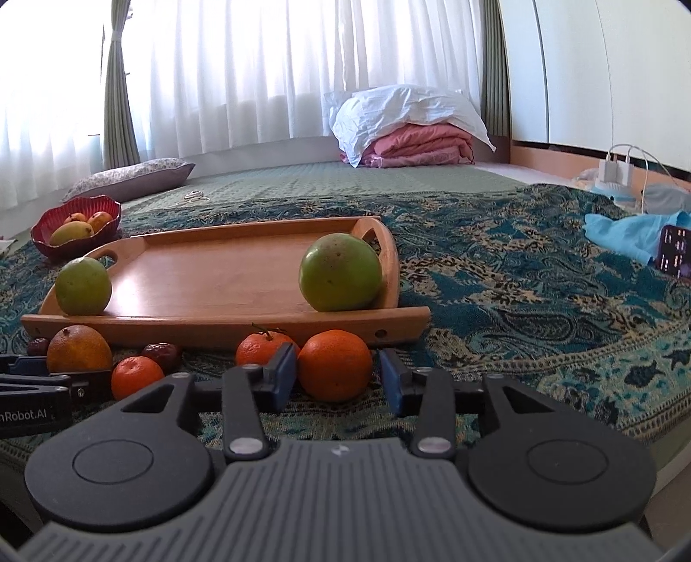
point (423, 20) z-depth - 1.39 m
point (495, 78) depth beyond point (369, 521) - 1.40 m
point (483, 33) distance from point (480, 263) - 1.89 m
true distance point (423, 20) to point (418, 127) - 0.82 m
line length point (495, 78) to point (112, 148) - 2.23 m
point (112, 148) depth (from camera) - 1.40 m
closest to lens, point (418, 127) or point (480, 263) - Point (480, 263)
